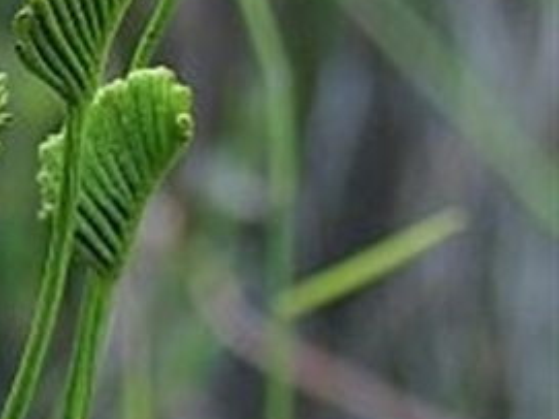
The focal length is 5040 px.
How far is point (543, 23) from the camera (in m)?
0.926
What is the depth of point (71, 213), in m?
0.438
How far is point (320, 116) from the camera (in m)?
0.961
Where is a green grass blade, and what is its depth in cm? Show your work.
Pixel: (372, 263)
Edges: (279, 310), (465, 215)
Size in the image = sqrt((465 - 279)^2 + (310 - 215)^2) = 209 px
Real size ≈ 2.5 cm
Depth = focal length * real size / size in the image = 5040 * 2.5 / 209 = 60.3 cm
